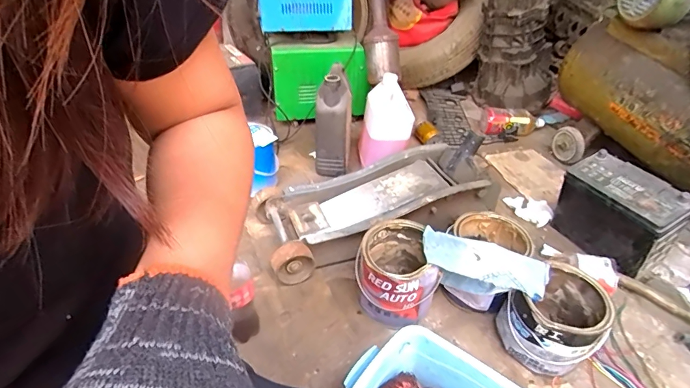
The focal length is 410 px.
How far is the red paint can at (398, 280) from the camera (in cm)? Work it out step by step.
Edge pixels: (398, 218), (398, 328)
Real span ≈ 22.0 cm
Apparent span = 328 - 218 = 110 px
Depth = focal length · real span / apparent span = 410 · 22.0 / 110 = 82.0 cm
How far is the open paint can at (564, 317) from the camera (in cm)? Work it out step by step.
Edge pixels: (510, 356), (599, 284)
Real span ≈ 20.7 cm
Apparent span = √((599 - 510)² + (356 - 284)²) = 114 px
Depth = focal length · real span / apparent span = 410 · 20.7 / 114 = 74.4 cm
